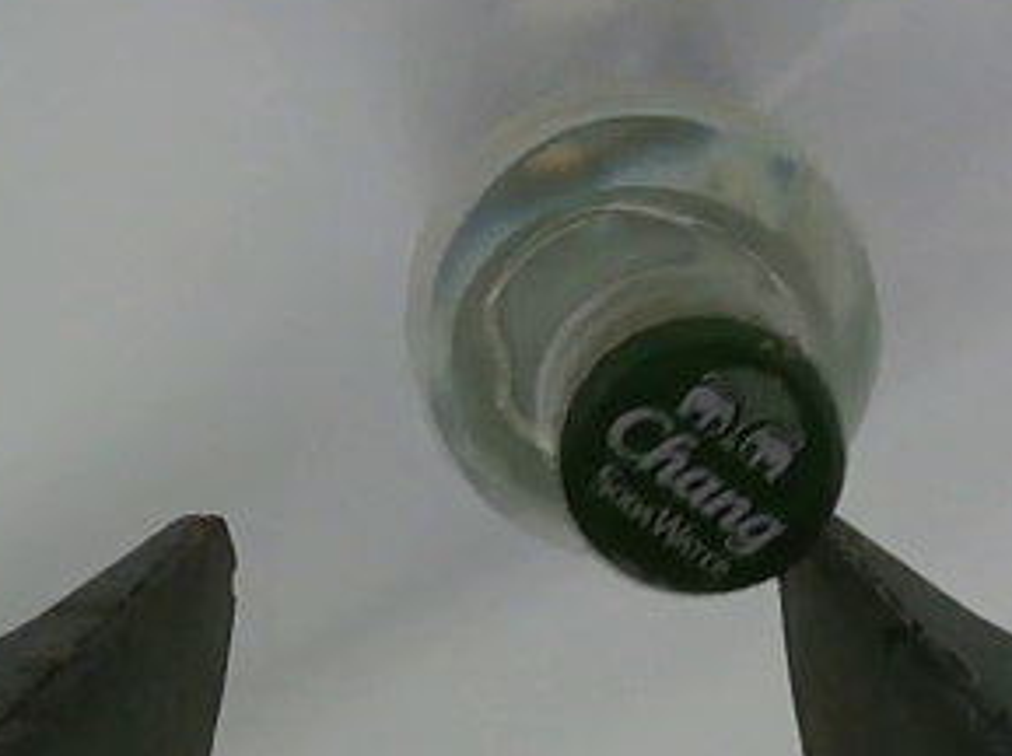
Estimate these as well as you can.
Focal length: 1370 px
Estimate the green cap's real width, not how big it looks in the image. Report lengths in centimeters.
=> About 2.5 centimeters.
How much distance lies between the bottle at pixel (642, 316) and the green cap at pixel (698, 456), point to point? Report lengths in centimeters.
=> About 1.4 centimeters.
